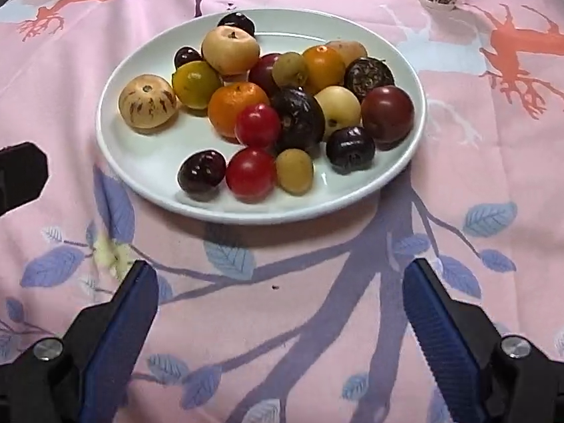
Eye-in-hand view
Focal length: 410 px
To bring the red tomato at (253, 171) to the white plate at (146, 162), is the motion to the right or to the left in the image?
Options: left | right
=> left
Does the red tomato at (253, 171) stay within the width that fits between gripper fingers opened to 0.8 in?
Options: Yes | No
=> No
